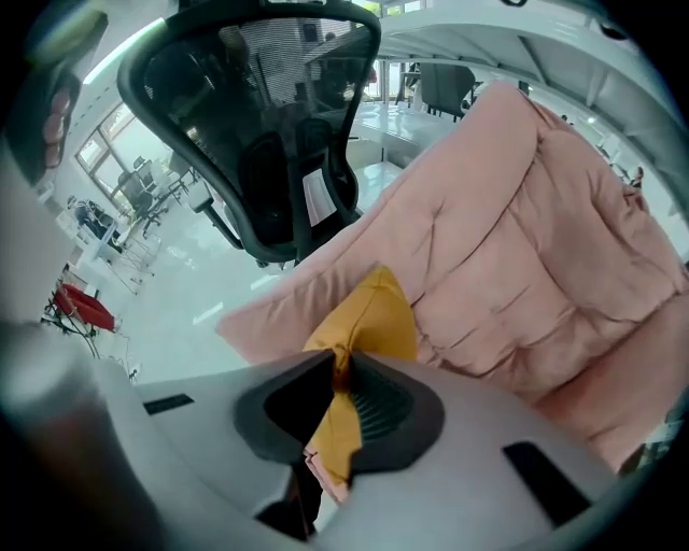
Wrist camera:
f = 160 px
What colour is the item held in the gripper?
Mustard yellow
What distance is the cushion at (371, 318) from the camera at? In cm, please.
12.4
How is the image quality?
The scene is brightly lit but slightly soft, with fisheye distortion and dark corners.
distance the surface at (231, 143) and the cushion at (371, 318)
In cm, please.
38.3
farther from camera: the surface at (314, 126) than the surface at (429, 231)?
Yes.
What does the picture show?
A gripper holds a piece of soft material beside a large padded item, with a mesh-backed office chair and a bright office-like room behind.
